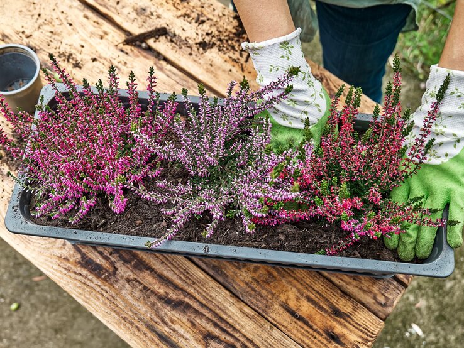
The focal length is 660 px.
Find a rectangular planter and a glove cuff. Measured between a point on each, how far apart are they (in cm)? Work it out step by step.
Rectangular planter: pixel (231, 252), depth ~ 89.5 cm
Glove cuff: pixel (270, 41), depth ~ 91.0 cm
Offset across the image ~ 29.4 cm
Depth offset = 91.0 - 89.5 = 1.5 cm
Distance = sqrt(offset across the image**2 + depth offset**2) = sqrt(29.4**2 + 1.5**2) = 29.4 cm
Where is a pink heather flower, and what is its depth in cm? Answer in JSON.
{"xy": [358, 172], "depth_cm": 90.9}
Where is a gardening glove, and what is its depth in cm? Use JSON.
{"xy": [299, 95], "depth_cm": 94.7}
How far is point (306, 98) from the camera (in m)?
0.949
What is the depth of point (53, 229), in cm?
92.0
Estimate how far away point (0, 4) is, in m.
1.164
